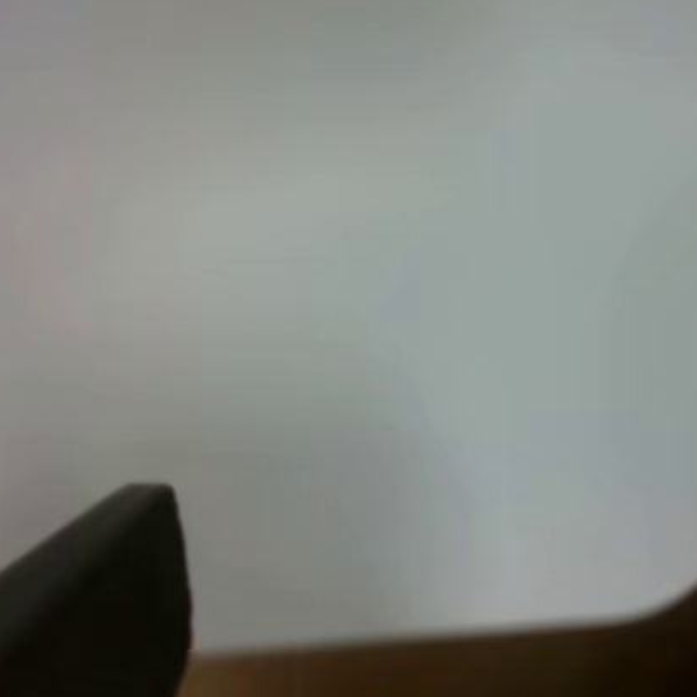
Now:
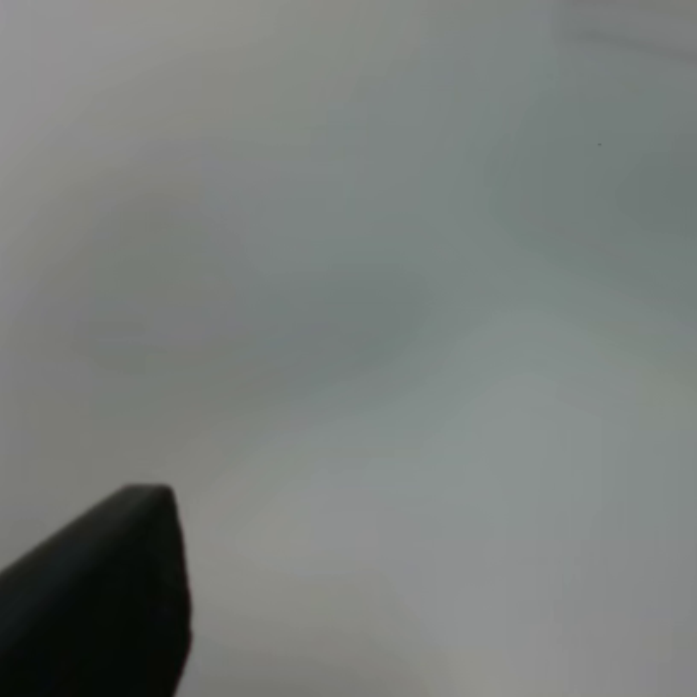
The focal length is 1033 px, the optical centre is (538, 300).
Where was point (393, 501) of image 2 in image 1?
[369, 218]
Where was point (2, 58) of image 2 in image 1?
out of view
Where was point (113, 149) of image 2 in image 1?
out of view
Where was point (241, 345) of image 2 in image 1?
[166, 6]
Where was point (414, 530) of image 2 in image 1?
[394, 255]
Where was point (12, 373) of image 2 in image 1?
out of view
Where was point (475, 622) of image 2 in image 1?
[468, 364]
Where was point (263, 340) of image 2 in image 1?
[194, 0]
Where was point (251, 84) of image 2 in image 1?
out of view
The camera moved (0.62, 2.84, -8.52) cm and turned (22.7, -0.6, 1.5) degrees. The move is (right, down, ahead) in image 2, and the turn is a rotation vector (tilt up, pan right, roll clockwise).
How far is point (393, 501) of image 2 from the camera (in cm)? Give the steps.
In image 1: (369, 218)
Lens distortion: small
Without the rotation = (369, 218) rotated by (-22.7, 0.6, -1.5) degrees = (375, 643)
Shift in y = 643 - 501 = 142 px
Pixels from centre = 643 - 300 = 343 px
Depth = (focal length × move down - pixels from centre × move ahead) / shift = (1033 × 2.84 - 343 × (-8.52)) / 142 = (2933.72 - (-2922.36)) / 142 = 5856.08 / 142 = 41.2 cm
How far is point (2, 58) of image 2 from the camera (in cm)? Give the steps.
In image 1: out of view, so can't triangulate
Estimated depth ≈ 53.7 cm
